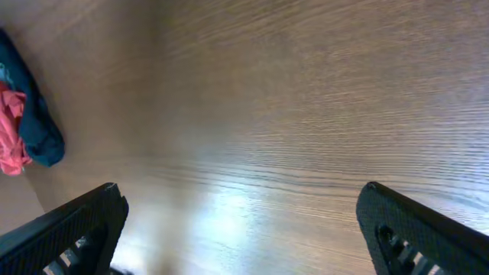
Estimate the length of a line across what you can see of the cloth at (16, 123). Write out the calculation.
Actual span ≈ 17.9 cm
Edges: (16, 92), (16, 174)
Span in pixels = 174 - 92 = 82 px
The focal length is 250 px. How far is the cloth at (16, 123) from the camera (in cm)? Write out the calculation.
Distance = focal length × actual span / span in pixels = 250 × 17.9 / 82 = 54.6 cm
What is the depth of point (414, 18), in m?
0.172
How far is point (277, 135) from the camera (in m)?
0.263
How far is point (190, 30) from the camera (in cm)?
27.7
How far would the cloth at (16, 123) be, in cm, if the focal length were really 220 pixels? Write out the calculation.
Distance = focal length × actual span / span in pixels = 220 × 17.9 / 82 = 48.0 cm
